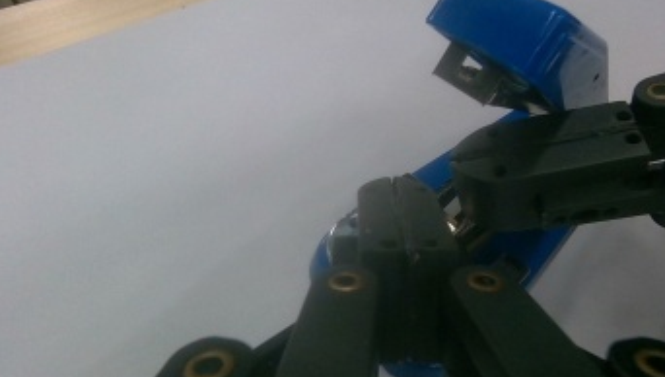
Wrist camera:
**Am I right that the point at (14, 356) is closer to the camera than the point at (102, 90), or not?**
yep

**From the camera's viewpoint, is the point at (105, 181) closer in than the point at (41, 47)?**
yep

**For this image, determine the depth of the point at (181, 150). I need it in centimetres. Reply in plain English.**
The estimated depth of the point at (181, 150) from the camera is 17.5 cm.

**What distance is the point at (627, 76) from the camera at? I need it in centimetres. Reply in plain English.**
From where the picture was taken, the point at (627, 76) is about 22.4 cm away.

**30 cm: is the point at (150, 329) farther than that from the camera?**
nope

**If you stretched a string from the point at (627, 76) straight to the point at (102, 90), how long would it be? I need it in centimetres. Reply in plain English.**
The point at (627, 76) and the point at (102, 90) are 27.0 cm apart.

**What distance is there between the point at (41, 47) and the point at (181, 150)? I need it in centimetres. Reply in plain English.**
Going straight from the point at (41, 47) to the point at (181, 150) covers 15.1 cm.

